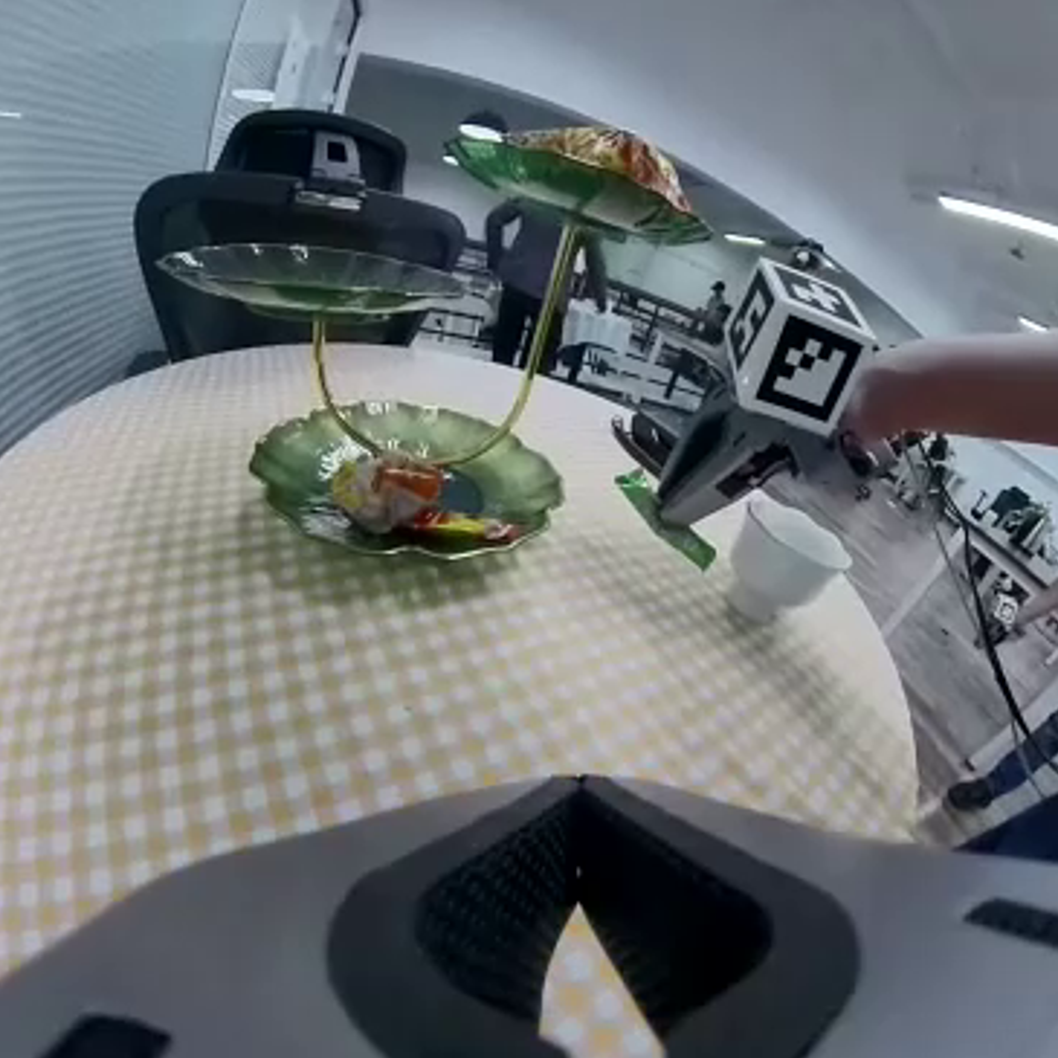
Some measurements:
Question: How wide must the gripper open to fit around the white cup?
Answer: 8.6 cm

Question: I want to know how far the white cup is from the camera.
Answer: 34.7 cm

